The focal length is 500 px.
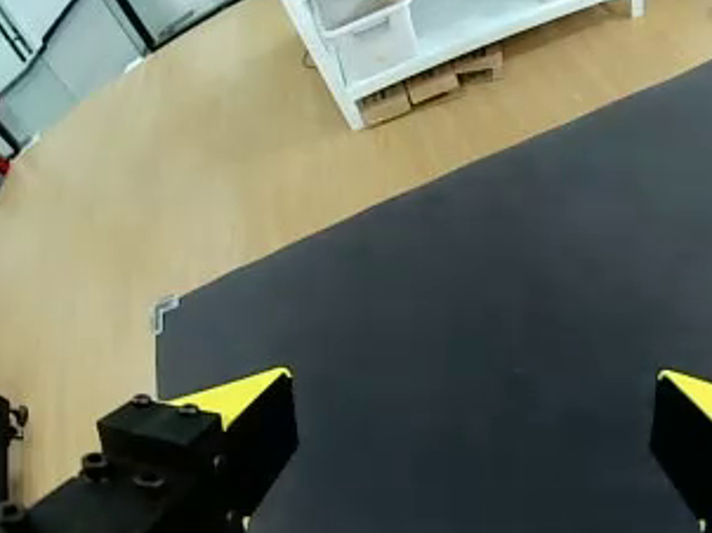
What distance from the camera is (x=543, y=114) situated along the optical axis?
1353 millimetres

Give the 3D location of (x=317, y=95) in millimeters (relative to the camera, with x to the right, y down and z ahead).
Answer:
(-167, -649, 1840)

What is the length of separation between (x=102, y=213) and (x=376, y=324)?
2.04m

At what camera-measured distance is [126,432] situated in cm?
7.9

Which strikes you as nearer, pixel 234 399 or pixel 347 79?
pixel 234 399

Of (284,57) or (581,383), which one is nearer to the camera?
(581,383)

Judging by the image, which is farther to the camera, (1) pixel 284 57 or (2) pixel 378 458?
(1) pixel 284 57

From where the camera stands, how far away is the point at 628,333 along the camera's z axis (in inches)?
12.01

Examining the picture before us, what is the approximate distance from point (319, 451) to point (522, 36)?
165.0cm

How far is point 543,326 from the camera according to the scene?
1.102 feet

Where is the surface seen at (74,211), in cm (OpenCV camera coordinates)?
(-142.1, -21.3, 217.8)

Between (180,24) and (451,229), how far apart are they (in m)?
3.03

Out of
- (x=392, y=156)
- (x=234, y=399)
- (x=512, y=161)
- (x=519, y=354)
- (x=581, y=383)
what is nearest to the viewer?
(x=234, y=399)

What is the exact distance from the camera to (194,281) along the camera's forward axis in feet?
5.21

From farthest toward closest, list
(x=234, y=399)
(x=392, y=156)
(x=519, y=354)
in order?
(x=392, y=156)
(x=519, y=354)
(x=234, y=399)

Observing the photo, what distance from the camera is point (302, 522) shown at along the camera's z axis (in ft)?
1.10

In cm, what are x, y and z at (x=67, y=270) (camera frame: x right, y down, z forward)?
(-129.8, 6.2, 194.4)

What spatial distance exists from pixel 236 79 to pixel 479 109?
1244mm

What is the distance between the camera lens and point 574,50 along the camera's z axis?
143.0 cm

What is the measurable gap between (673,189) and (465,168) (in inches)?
7.33

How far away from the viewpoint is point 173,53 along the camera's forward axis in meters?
2.67

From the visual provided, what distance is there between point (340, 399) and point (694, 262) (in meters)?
0.29

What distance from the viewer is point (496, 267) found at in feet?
1.23
